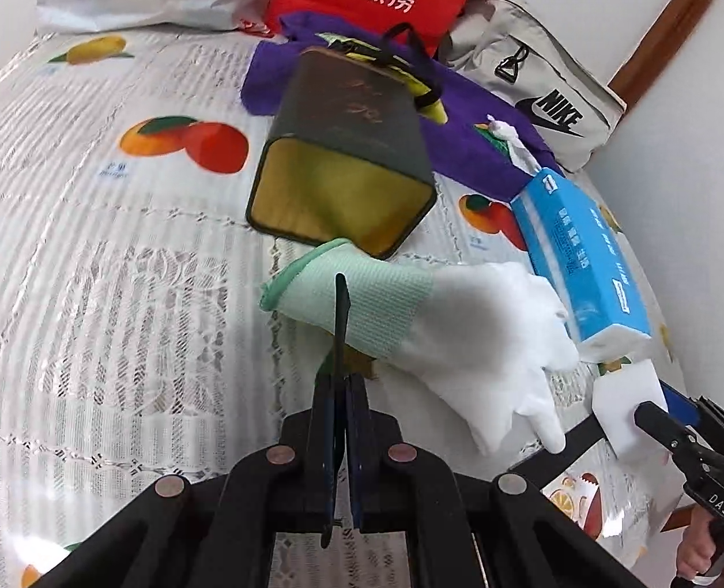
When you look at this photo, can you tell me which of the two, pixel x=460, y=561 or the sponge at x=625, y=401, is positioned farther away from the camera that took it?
That would be the sponge at x=625, y=401.

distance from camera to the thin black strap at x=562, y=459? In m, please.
I'd estimate 0.182m.

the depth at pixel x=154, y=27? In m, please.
That's 0.244m.

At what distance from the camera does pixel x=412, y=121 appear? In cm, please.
Depth: 17.8cm.

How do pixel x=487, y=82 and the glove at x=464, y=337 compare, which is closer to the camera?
The glove at x=464, y=337, by the look of it.

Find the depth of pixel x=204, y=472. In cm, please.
It's roughly 10.9cm from the lens.

